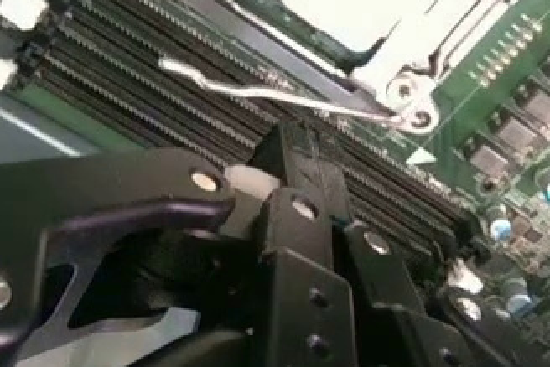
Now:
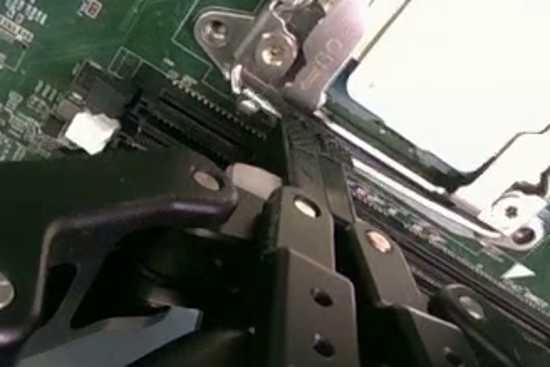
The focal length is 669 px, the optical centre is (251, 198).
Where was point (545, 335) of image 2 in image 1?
[449, 218]
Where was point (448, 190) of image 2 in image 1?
[347, 72]
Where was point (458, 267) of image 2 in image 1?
[367, 152]
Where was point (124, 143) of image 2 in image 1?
[54, 23]
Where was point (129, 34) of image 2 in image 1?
out of view
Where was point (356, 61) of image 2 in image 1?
out of view
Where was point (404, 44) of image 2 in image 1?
out of view
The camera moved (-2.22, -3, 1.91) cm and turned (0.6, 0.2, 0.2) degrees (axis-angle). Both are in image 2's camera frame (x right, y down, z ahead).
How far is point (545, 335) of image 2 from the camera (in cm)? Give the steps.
Same point in image 1: (449, 218)
Lens distortion: small
With the camera's turn undone = (449, 218) rotated by (-0.6, -0.2, -0.2) degrees = (447, 224)
Shift in y = 224 − 335 = -111 px
Pixels from centre = 224 − 198 = 26 px
Depth = (focal length × move down − pixels from centre × move ahead) ÷ shift = (669 × (-3) − 26 × 1.91) ÷ (-111) = (-2007 − 49.66) ÷ (-111) = -2056.66 ÷ (-111) = 18.5 cm
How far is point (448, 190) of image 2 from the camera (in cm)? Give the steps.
Same point in image 1: (347, 72)
Lens distortion: small
With the camera's turn undone = (347, 72) rotated by (-0.6, -0.2, -0.2) degrees = (344, 79)
Shift in y = 79 − 190 = -111 px
Pixels from centre = 79 − 198 = -119 px
Depth = (focal length × move down − pixels from centre × move ahead) ÷ shift = (669 × (-3) − (-119) × 1.91) ÷ (-111) = (-2007 − (-227.29)) ÷ (-111) = -1779.71 ÷ (-111) = 16.0 cm
